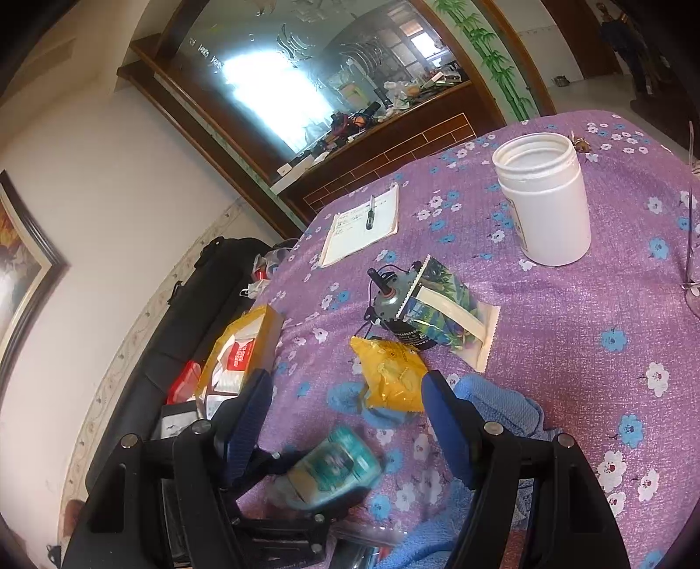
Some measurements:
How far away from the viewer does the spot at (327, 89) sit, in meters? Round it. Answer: Close to 1.05 m.
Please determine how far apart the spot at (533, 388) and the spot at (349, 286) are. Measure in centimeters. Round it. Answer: About 31 cm.
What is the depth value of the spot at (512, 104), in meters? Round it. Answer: Approximately 0.78 m.
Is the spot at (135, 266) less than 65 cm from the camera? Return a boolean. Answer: false
